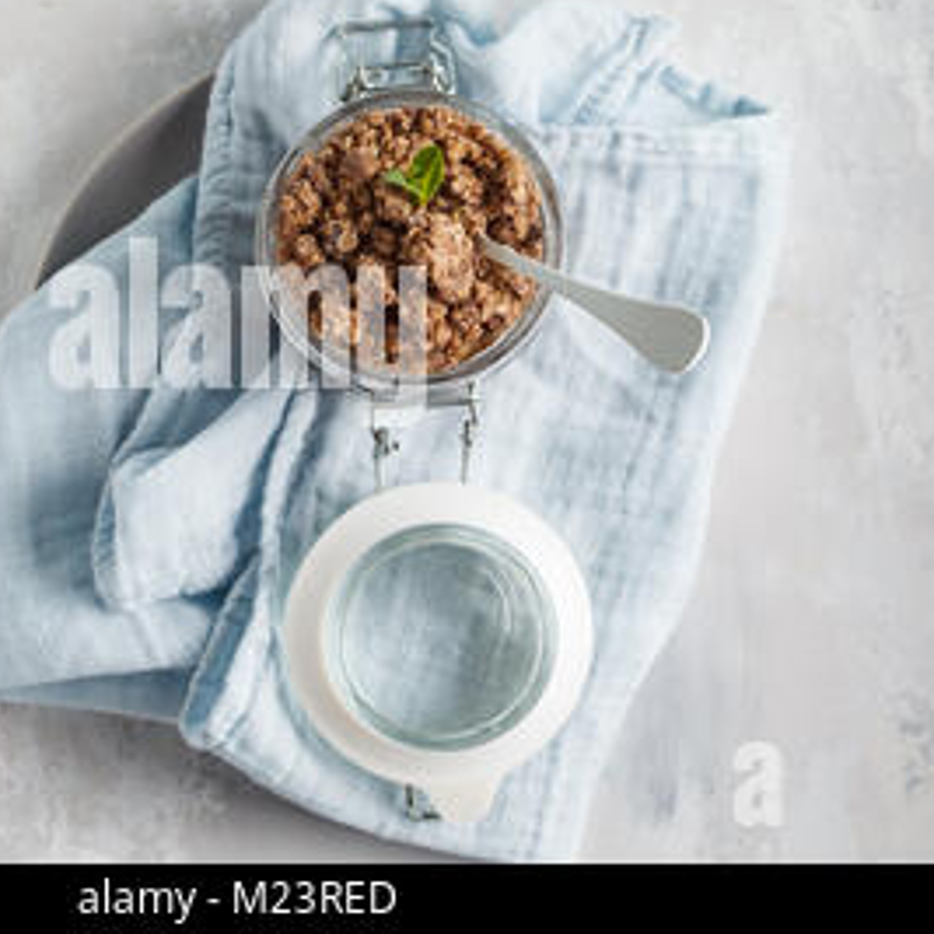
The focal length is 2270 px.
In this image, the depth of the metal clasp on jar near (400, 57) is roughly 0.808 m.
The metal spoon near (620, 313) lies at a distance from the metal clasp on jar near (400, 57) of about 0.141 m.
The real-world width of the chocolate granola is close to 0.086 m.
